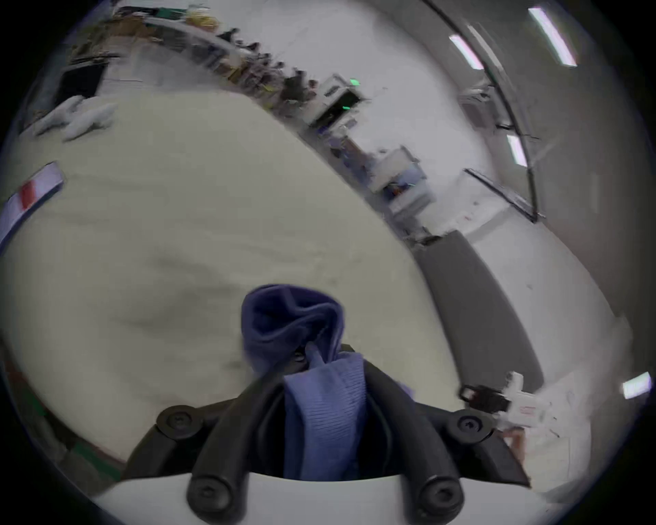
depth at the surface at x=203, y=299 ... 22.0 centimetres
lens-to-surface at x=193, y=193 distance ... 28.9 centimetres
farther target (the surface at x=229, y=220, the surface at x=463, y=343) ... the surface at x=463, y=343
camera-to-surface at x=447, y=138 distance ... 550.9 centimetres
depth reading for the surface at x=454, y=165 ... 614.2 centimetres
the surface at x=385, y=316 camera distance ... 58.8 centimetres
